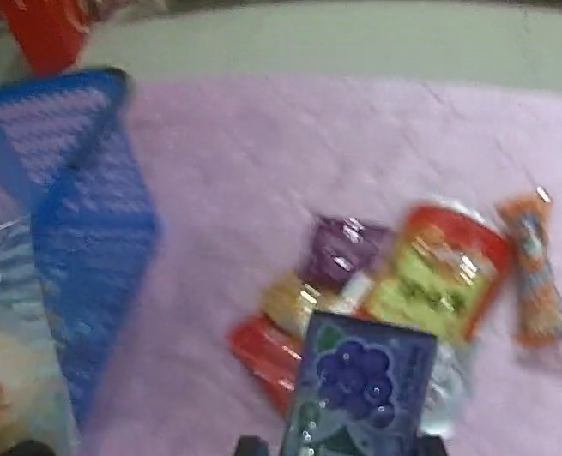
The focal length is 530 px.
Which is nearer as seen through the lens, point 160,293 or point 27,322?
point 27,322

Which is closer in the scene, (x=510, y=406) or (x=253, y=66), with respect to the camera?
(x=510, y=406)

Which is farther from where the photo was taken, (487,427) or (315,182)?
(315,182)

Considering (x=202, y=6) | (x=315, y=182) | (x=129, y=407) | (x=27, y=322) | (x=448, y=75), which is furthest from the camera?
(x=202, y=6)

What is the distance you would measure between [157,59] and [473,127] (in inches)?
50.31

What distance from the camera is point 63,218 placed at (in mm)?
257

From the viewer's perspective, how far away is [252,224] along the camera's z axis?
376 millimetres

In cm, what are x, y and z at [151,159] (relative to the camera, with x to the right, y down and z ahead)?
(-11.4, -6.3, 45.3)

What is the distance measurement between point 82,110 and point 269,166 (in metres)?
0.151

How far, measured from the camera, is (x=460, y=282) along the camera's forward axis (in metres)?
0.285

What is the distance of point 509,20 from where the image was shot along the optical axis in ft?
4.204

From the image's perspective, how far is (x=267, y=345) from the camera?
30.3 cm

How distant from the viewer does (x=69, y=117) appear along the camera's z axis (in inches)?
13.71

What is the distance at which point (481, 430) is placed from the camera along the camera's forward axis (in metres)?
0.248

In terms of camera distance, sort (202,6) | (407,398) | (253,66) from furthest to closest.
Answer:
(202,6), (253,66), (407,398)

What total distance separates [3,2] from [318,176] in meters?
1.498

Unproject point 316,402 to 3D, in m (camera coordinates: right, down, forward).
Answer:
(0.007, 0.036, 0.105)

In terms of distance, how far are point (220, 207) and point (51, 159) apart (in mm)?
142

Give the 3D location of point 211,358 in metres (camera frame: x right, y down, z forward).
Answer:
(-0.043, 0.079, 0.312)

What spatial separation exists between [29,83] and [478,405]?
14.25 inches

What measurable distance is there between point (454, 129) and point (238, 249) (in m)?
0.194

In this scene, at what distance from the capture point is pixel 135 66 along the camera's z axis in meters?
1.496

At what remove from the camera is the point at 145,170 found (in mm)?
445
